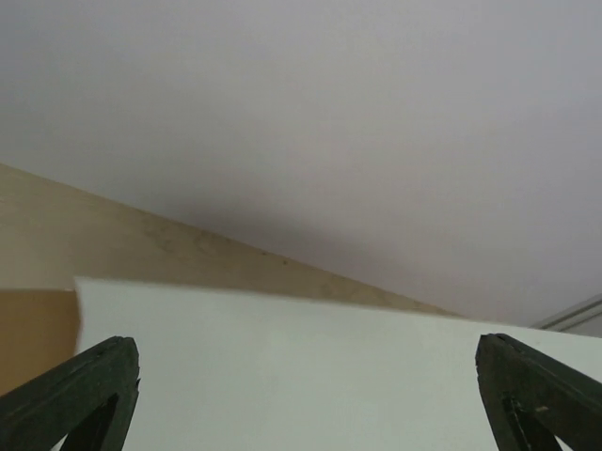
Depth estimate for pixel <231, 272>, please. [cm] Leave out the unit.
54.5
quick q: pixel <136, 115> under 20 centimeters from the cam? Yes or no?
No.
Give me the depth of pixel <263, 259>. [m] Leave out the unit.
0.592
